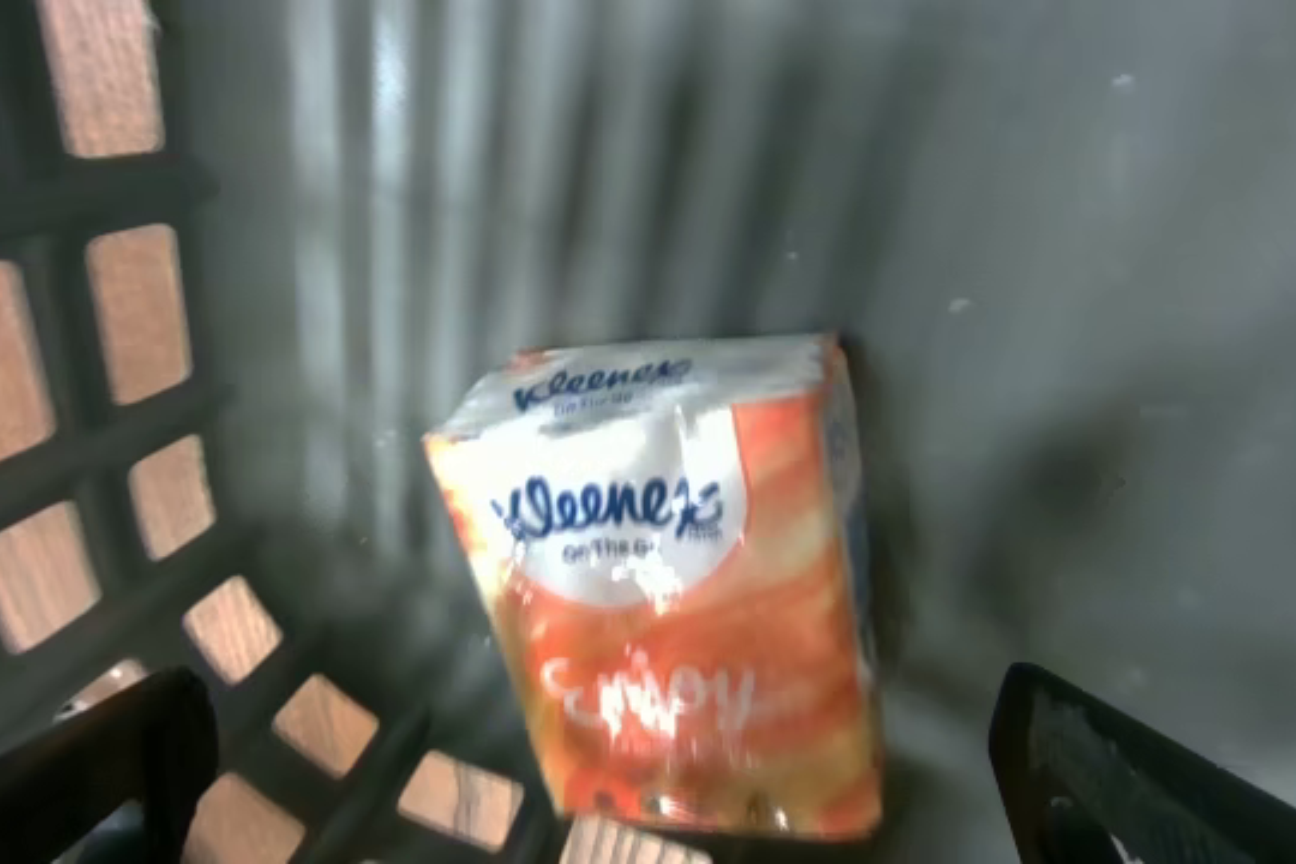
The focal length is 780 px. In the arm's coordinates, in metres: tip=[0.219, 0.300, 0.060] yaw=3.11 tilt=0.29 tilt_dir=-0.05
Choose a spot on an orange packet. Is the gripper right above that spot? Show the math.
Orange packet: pixel (646, 464)
Where the gripper would land: (622, 643)
Offset right in the image ≈ 0.002 m
Offset up in the image ≈ 0.027 m
Image right, in the arm's axes = (cos(yaw), sin(yaw)) = (cos(3.11), sin(3.11)) = (-1.000, 0.032)
Image up, in the arm's axes = (-sin(yaw), cos(yaw)) = (-0.032, -1.000)
Move = offset right × image right + offset up × image up = 0.002 × (-1.000, 0.032) + 0.027 × (-0.032, -1.000) = (-0.003, -0.027) m
New position = tip + move = (0.219, 0.300) + (-0.003, -0.027) = (0.216, 0.273) m
Distance to move = √((-0.003)² + (-0.027)²) = 0.027 m
Lined up (within 0.02 m)? 0.027 ≥ 0.02, so no
